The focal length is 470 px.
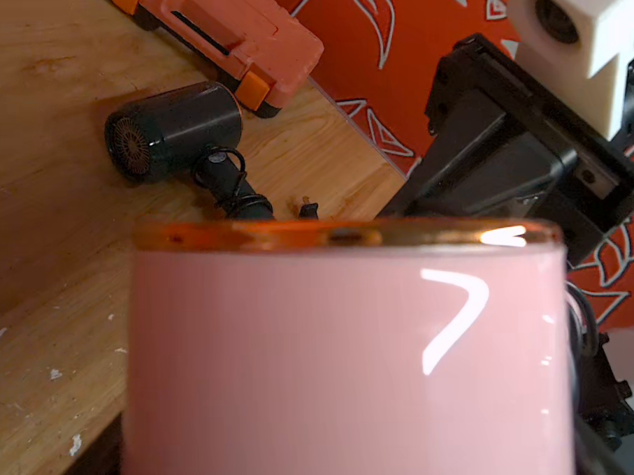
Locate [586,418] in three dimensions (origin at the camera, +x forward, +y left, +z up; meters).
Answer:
(0.479, -0.266, -0.163)

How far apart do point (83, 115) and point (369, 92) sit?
47.2 cm

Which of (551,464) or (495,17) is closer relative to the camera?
(551,464)

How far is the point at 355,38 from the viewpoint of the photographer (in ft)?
2.464

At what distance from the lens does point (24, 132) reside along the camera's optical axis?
41.4 centimetres

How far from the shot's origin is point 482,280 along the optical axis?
64 mm

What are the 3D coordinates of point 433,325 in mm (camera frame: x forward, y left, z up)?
(62, -15, -10)

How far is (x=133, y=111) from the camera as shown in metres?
0.412

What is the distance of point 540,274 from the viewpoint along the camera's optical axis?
6.9cm

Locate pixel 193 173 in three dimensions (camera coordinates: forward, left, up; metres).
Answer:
(0.463, 0.118, 0.062)

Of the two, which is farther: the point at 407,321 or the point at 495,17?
the point at 495,17

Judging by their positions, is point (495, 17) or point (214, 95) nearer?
point (214, 95)

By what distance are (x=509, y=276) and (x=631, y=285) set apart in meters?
0.801

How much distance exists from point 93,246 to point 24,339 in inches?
3.24

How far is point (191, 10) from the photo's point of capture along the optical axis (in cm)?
57.1

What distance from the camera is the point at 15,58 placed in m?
0.448

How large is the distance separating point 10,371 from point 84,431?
0.277 m

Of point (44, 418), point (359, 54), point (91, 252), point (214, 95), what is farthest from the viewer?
point (359, 54)

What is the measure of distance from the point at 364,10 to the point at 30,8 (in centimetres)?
46.5

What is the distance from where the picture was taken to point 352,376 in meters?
0.062

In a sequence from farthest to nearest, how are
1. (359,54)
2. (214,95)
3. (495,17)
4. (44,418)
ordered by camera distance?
(359,54) → (495,17) → (214,95) → (44,418)

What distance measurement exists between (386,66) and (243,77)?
0.281m

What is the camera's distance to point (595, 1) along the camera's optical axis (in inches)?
5.24
